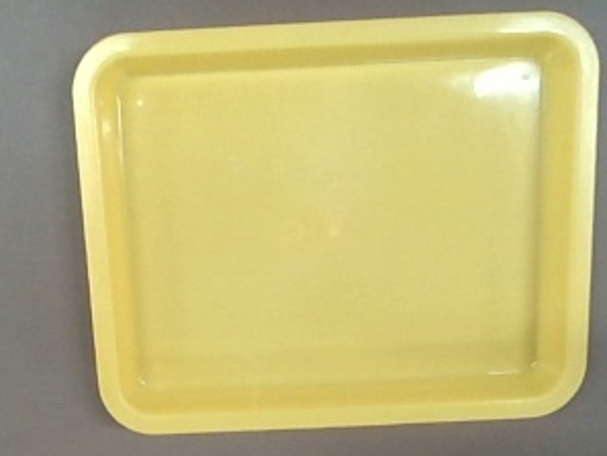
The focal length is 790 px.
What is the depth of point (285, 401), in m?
0.555
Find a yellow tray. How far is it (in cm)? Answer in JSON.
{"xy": [338, 209], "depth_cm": 54.1}
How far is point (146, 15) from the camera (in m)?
0.516
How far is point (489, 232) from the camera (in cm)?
54.3
